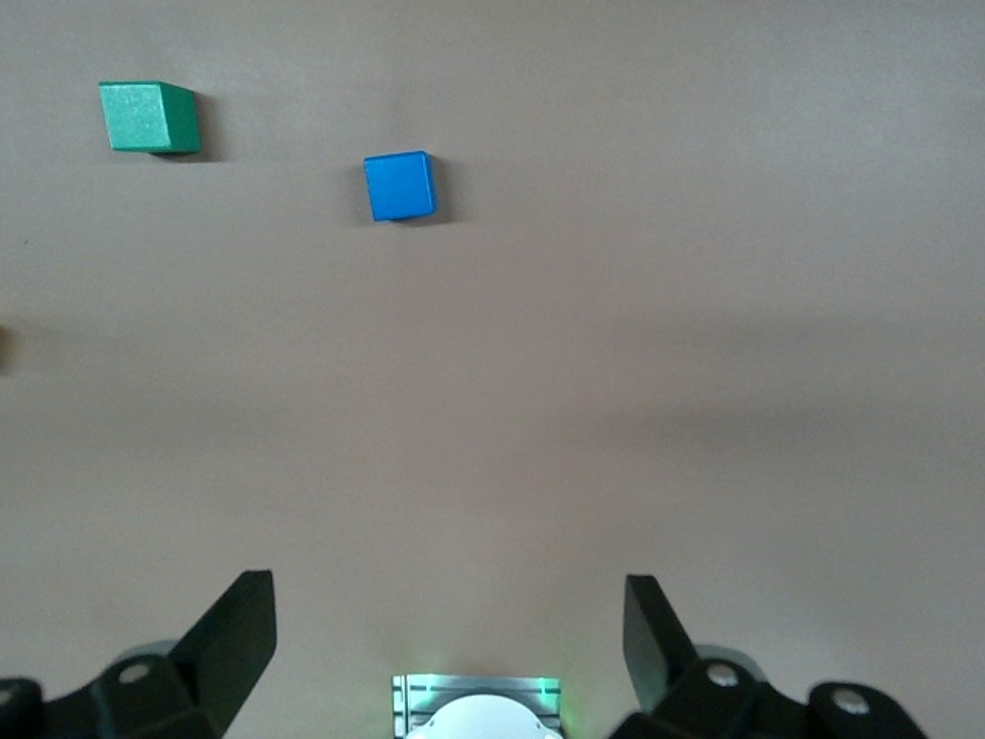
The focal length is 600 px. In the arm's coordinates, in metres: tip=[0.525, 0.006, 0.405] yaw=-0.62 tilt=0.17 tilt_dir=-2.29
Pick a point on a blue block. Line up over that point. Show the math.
Blue block: at (397, 177)
Spot straight below the gripper: (487, 314)
Offset right in the picture: about -0.070 m
Offset up in the picture: about 0.120 m
Picture right, in the arm's axes = (cos(yaw), sin(yaw)) = (cos(-0.62), sin(-0.62)) = (0.814, -0.581)
Picture up, in the arm's axes = (-sin(yaw), cos(yaw)) = (0.581, 0.814)
Move = offset right * picture right + offset up * picture up = -0.070 * (0.814, -0.581) + 0.120 * (0.581, 0.814) = (0.013, 0.138) m
New position = tip + move = (0.525, 0.006) + (0.013, 0.138) = (0.538, 0.144) m
Distance to move = sqrt(0.013^2 + 0.138^2) = 0.139 m
Lined up before the move (within 0.02 m)? 0.139 >= 0.02, so no
